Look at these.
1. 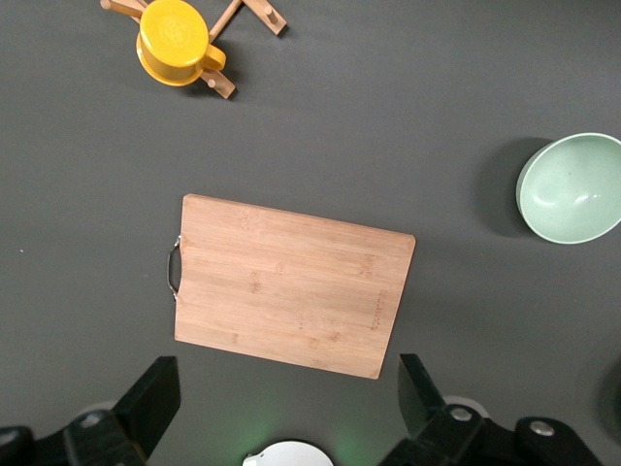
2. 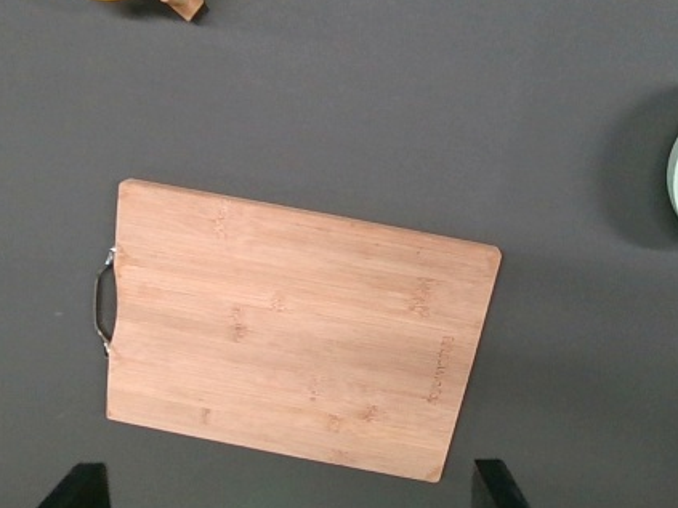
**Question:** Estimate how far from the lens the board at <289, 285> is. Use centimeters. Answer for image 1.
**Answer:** The board at <289, 285> sits about 55.5 cm away.

